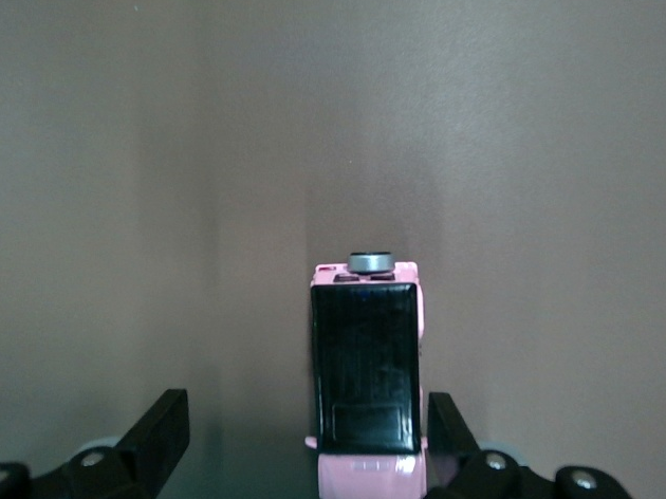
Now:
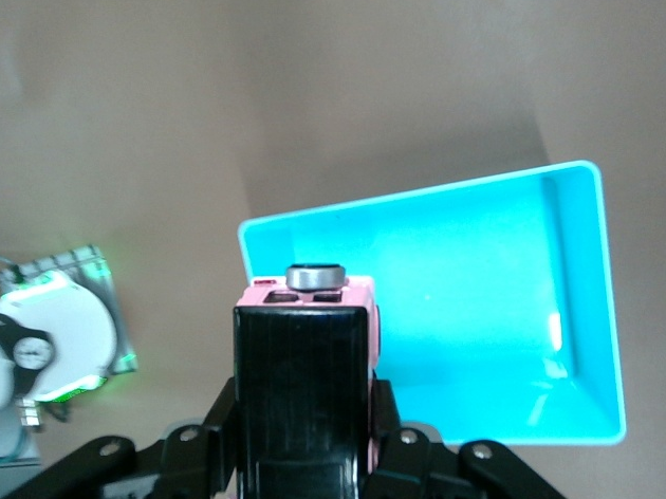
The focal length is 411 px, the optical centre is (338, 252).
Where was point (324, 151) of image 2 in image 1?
[74, 387]
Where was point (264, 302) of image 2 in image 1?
moved
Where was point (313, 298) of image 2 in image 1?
moved
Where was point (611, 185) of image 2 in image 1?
out of view
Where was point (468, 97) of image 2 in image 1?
hidden
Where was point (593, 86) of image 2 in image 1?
[596, 437]
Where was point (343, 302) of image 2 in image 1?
moved
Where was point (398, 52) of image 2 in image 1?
[262, 251]
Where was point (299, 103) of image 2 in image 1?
[49, 277]
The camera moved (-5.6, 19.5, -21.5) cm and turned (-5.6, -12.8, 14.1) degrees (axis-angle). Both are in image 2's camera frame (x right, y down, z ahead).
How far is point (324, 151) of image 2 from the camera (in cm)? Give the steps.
In image 1: (74, 387)
Lens distortion: small
Without the rotation = (74, 387) rotated by (5.6, 12.8, -14.1) degrees = (224, 375)
Parallax in y = 375 - 151 = 224 px
Pixels from centre = 375 - 252 = 123 px
Depth = (focal length * move down - pixels from centre * move ahead) / parallax = (411 * 19.5 - 123 * (-21.5)) / 224 = (8014.5 - (-2644.5)) / 224 = 10659 / 224 = 47.6 cm
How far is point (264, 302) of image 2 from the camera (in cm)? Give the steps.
In image 1: it moved, so can't triangulate
Depth ≈ 13.0 cm
